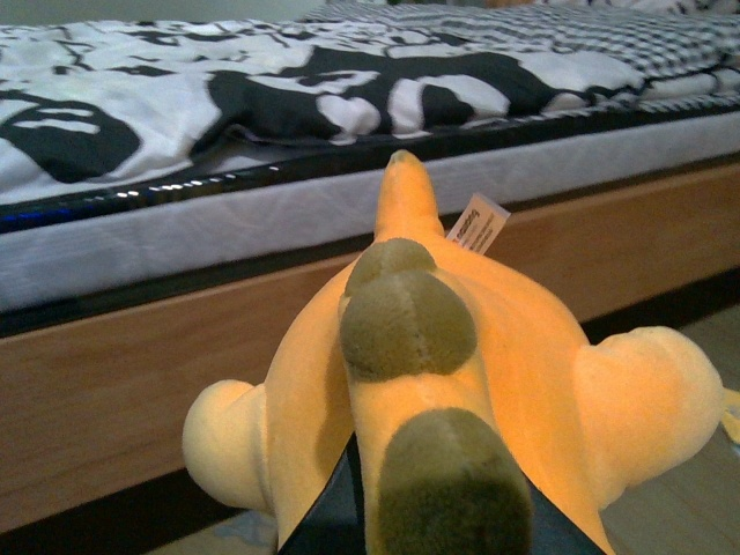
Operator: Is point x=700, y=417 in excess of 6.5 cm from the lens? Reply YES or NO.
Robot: YES
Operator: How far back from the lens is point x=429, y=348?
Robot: 6.8 cm
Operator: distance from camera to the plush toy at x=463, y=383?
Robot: 6.9 cm
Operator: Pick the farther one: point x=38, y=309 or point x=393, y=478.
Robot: Point x=38, y=309
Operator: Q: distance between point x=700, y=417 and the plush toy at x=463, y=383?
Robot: 11.3 cm
